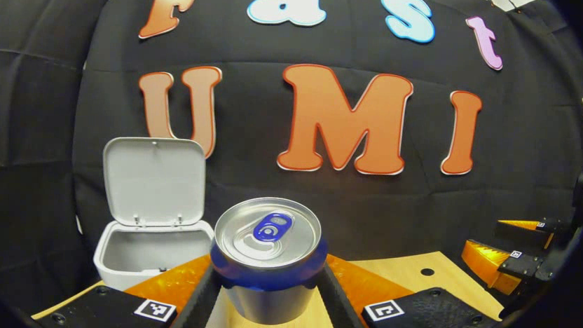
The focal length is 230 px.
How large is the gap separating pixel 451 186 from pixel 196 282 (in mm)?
830

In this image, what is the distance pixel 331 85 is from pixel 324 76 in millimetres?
34

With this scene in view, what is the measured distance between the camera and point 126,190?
36.0 cm

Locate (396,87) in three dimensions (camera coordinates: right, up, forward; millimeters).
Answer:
(326, 253, 590)

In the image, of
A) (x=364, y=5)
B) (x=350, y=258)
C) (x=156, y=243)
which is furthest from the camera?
(x=350, y=258)

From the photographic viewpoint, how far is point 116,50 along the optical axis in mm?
558

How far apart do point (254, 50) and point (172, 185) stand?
0.490 m

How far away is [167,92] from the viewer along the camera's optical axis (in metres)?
0.602

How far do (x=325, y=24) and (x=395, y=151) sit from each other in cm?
49.1

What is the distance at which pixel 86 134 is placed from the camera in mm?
582

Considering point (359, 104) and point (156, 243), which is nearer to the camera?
point (156, 243)

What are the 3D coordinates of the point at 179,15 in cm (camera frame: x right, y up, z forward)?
(-38.7, 60.7, 56.3)

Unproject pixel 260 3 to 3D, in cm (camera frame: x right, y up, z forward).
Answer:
(-8.4, 59.8, 55.5)

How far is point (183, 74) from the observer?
1.894ft

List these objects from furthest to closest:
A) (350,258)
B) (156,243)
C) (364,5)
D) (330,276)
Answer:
(350,258)
(364,5)
(156,243)
(330,276)

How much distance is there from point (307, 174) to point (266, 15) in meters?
0.589

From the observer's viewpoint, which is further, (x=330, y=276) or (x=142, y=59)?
(x=142, y=59)

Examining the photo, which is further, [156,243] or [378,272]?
[378,272]

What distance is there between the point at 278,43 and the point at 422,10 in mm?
571

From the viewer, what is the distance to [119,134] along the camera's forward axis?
0.616 metres

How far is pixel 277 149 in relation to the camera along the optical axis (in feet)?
2.091

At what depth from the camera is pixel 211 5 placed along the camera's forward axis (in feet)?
1.832

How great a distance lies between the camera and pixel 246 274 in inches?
3.82
